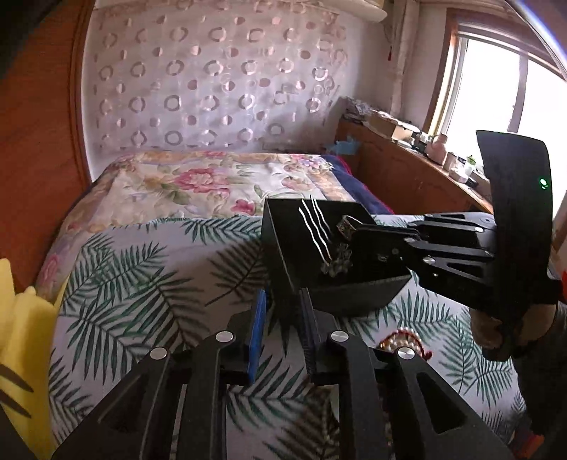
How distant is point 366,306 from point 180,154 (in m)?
1.264

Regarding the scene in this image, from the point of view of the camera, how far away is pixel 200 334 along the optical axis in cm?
16.9

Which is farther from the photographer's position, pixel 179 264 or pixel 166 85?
pixel 166 85

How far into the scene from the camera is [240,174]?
1048 mm

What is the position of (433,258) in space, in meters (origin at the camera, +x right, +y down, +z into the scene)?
(0.090, 0.010, 0.107)

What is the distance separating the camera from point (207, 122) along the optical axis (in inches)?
63.03

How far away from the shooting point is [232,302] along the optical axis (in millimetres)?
201

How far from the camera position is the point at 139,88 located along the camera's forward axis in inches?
45.35

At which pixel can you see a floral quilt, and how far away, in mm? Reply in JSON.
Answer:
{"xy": [213, 180], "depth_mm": 946}

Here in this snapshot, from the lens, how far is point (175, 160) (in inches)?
40.96

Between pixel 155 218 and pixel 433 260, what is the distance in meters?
0.784

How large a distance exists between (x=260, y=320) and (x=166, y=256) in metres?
0.183

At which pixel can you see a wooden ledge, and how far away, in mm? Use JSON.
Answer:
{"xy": [418, 166], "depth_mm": 1234}

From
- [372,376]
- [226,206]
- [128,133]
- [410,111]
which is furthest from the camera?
[410,111]

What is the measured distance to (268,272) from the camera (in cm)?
22.9

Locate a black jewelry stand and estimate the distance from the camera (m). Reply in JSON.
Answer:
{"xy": [301, 244], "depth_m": 0.258}

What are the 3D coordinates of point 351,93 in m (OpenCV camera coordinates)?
(0.691, -1.488, 1.761)

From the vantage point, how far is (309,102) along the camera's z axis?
1719 mm

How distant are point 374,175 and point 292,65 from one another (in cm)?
120.8

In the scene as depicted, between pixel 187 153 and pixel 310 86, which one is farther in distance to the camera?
pixel 310 86
